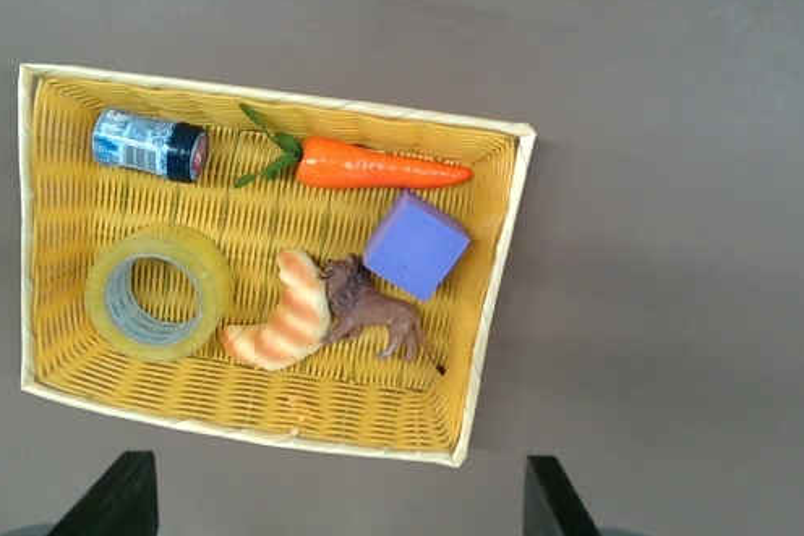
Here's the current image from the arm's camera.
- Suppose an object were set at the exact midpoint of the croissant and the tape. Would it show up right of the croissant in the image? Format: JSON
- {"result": "no"}
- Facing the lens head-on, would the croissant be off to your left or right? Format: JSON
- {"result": "right"}
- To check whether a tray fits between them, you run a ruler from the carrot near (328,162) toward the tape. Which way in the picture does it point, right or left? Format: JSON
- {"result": "left"}
